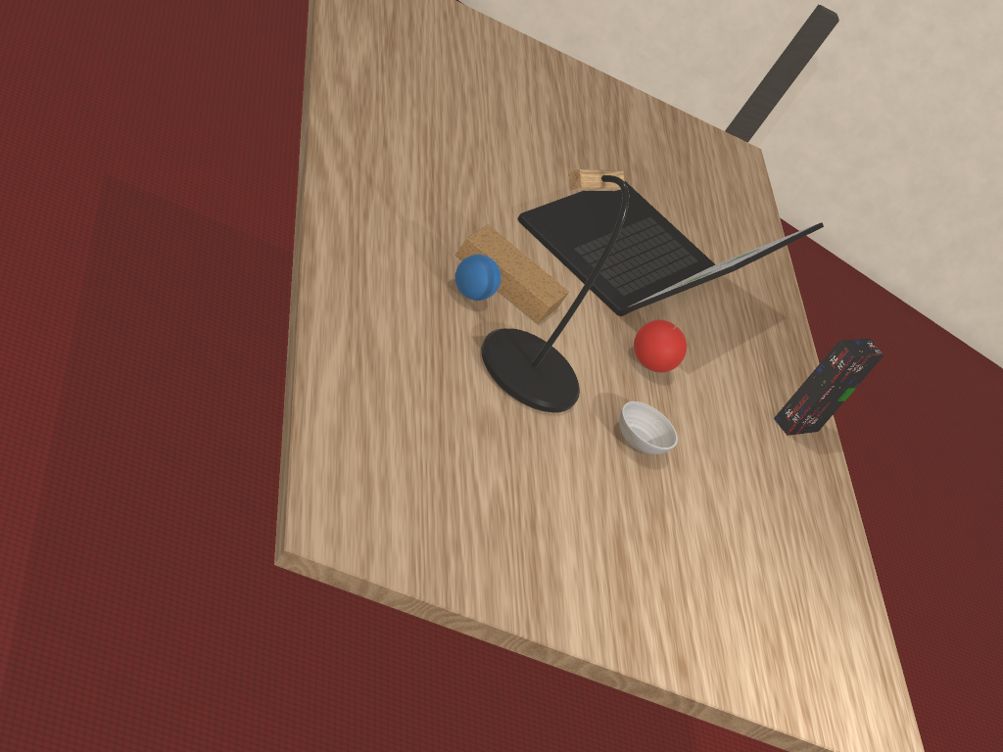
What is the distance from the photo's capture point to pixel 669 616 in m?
2.580

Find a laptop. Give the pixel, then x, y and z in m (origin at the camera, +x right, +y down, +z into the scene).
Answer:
(638, 252), at (0.221, -0.201, 3.225)

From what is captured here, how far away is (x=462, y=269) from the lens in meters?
2.848

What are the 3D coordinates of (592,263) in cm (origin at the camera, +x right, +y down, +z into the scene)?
(14.2, -17.6, 312.0)

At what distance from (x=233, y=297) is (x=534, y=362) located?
140.9cm

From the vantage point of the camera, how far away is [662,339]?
2.955 meters

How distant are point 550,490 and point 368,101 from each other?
82.1 centimetres

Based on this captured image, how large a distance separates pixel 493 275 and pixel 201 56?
2.067m

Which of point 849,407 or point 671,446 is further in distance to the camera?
point 849,407

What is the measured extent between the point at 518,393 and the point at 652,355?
0.978ft

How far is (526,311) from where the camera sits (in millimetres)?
2929

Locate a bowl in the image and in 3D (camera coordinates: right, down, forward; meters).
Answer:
[646, 429], at (0.209, 0.077, 2.863)

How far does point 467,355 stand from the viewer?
109.19 inches

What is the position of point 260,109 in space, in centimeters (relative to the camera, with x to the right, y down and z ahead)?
(-56.5, -62.5, 466.0)

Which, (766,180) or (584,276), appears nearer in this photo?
(584,276)

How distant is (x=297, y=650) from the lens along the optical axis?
3.431 meters

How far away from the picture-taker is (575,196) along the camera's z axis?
3254mm

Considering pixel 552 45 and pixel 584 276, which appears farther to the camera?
pixel 552 45

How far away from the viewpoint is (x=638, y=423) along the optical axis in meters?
2.861
